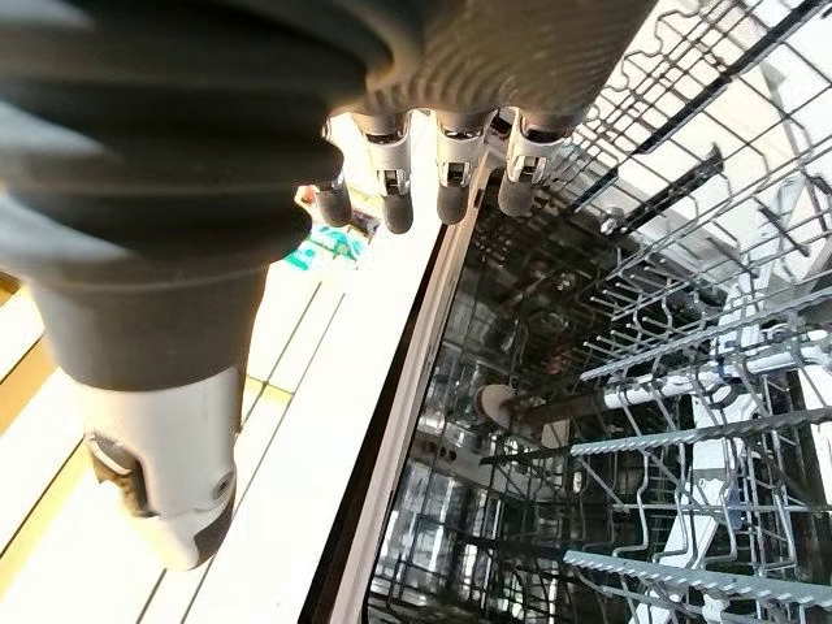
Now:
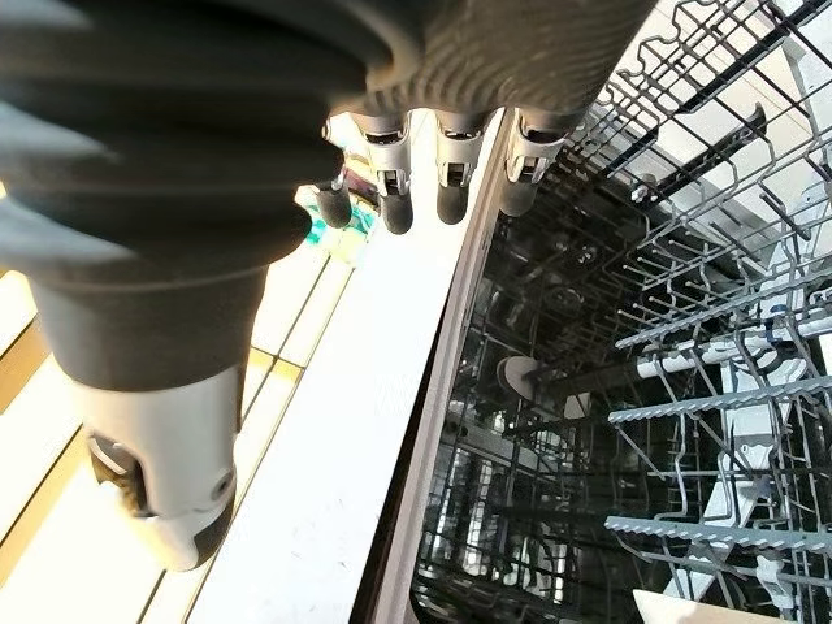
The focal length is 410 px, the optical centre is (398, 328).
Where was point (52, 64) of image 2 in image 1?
on the gripper
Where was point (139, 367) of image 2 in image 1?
on the gripper
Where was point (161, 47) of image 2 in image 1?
on the gripper
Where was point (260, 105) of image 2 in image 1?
on the gripper
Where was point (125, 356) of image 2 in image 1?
on the gripper
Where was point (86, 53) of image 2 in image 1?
on the gripper
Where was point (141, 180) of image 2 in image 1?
on the gripper
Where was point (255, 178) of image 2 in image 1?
on the gripper
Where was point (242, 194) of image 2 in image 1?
on the gripper
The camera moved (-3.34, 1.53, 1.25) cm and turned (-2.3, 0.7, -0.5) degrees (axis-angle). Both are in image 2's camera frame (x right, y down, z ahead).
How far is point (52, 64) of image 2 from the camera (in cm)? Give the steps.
Same point in image 1: it moves with the camera, so can't triangulate
Depth by eye ~ 3.6 cm
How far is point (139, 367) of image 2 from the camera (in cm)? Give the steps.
Same point in image 1: it moves with the camera, so can't triangulate
Depth by eye ~ 5.4 cm
